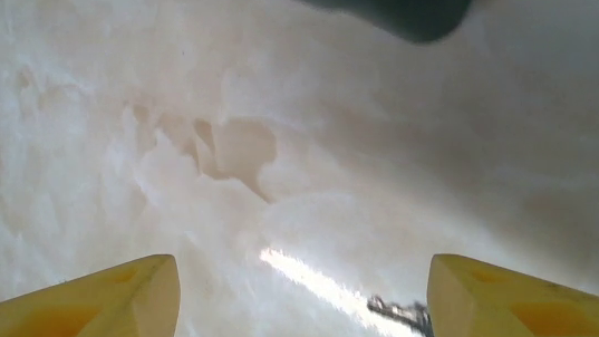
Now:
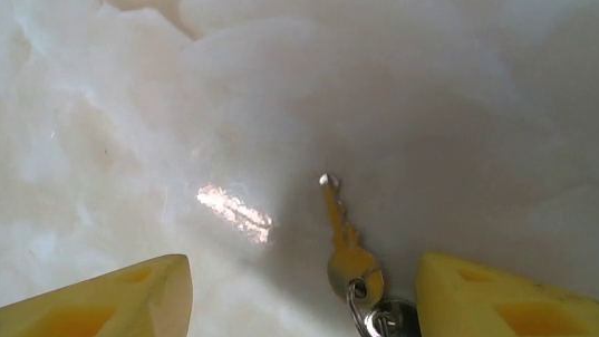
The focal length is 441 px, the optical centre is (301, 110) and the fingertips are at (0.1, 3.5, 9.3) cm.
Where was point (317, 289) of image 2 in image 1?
out of view
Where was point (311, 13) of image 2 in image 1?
[352, 189]
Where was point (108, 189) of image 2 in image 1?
[211, 311]
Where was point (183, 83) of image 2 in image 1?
[261, 233]
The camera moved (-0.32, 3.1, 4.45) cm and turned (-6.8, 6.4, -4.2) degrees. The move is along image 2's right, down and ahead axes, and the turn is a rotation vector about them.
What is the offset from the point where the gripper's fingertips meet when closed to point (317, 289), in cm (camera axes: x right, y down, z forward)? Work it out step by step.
Same point in image 1: out of view, so can't triangulate
Estimated depth ≈ 10.3 cm
Right of the camera = (x − centre x) × depth / focal length = (317 − 301) × 10.3 / 441 = 0.4 cm
Down from the camera = (y − centre y) × depth / focal length = (289 − 110) × 10.3 / 441 = 4.2 cm
Offset = (right, down, depth) − fingertips = (0.4, 4.2, 10.3) − (0.1, 3.5, 9.3) = (0.3, 0.7, 1.0) cm
If I closed now, would that point be between the fingertips? maybe
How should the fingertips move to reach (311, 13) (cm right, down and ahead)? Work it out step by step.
Same point in image 1: (352, 189)
Lens distortion: small
Without the rotation = (352, 189) rotated by (6.8, -6.4, 4.2) degrees = (298, 137)
Shift in y = 137 − 13 = 124 px
Pixels from centre = 137 − 110 = 27 px
Depth = (focal length × move down − pixels from centre × move ahead) / shift = (441 × 3.1 − 27 × 4.45) / 124 = (1367.1 − 120.15) / 124 = 1246.95 / 124 = 10.1 cm
Right of the camera = (x − centre x) × depth / focal length = (311 − 301) × 10.1 / 441 = 0.2 cm
Down from the camera = (y − centre y) × depth / focal length = (13 − 110) × 10.1 / 441 = -2.2 cm
Offset = (right, down, depth) − fingertips = (0.2, -2.2, 10.1) − (0.1, 3.5, 9.3) = (0.1, -5.7, 0.8) cm
If I closed now, would that point be between the fingertips? no
